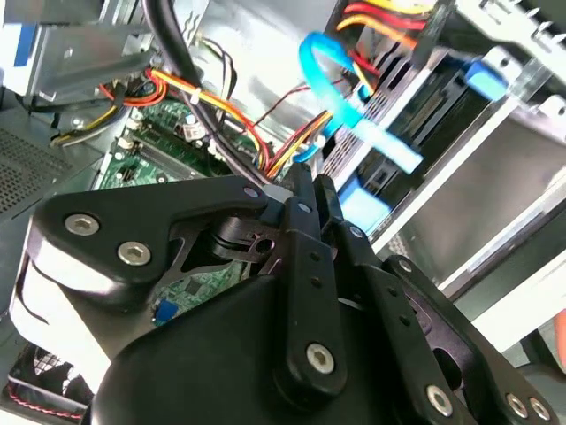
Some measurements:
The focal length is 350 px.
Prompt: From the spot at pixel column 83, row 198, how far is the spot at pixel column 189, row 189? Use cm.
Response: 2.9

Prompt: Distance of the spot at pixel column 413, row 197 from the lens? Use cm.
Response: 18.2

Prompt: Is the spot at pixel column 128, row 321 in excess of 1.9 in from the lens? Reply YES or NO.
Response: YES

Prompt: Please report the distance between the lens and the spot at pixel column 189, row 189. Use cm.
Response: 9.9

